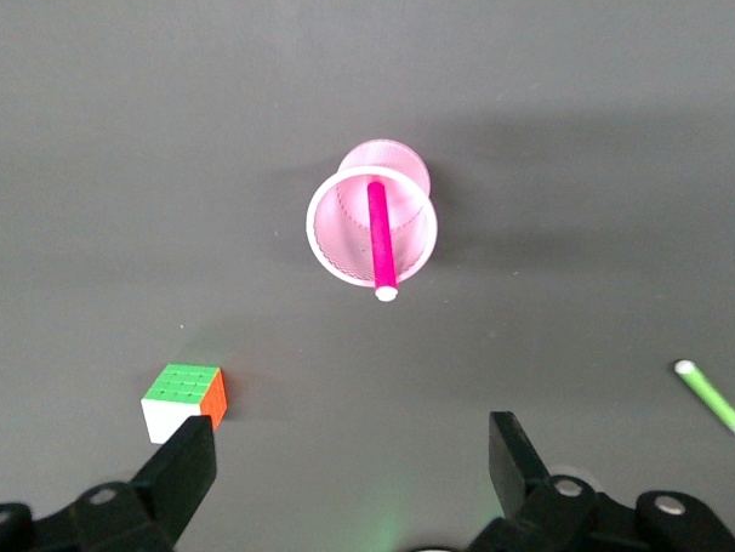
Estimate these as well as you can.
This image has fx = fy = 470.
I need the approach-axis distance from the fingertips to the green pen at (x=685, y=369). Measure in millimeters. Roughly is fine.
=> 293
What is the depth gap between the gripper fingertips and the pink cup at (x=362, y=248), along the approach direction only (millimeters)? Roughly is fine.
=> 229
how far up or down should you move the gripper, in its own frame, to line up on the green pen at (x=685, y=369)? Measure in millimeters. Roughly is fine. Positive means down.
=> +66
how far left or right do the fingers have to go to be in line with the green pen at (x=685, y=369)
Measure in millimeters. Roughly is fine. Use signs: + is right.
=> +309
